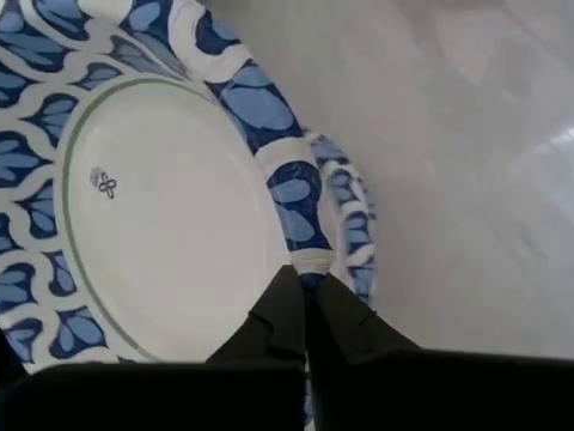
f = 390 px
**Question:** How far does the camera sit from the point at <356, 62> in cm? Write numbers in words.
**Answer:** thirty-one centimetres

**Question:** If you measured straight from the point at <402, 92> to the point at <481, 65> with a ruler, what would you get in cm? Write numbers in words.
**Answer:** five centimetres

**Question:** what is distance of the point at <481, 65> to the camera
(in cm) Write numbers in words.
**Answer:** twenty-six centimetres

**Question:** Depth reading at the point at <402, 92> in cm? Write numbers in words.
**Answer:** twenty-nine centimetres

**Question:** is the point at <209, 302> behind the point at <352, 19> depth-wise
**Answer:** no

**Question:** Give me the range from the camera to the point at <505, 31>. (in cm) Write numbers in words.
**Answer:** twenty-six centimetres

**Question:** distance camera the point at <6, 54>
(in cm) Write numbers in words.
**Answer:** fourteen centimetres

